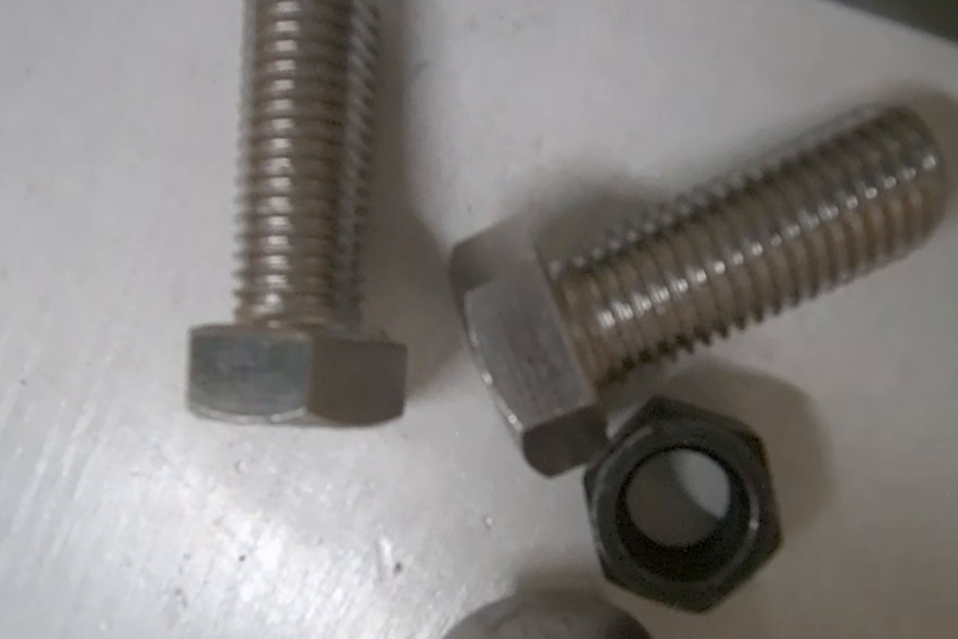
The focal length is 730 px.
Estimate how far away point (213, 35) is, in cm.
9.3
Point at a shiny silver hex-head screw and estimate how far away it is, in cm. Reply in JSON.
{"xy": [280, 367], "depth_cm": 7.7}
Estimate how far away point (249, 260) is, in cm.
8.2
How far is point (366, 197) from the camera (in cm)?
9.2
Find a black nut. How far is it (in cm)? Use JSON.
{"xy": [685, 576], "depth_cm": 8.5}
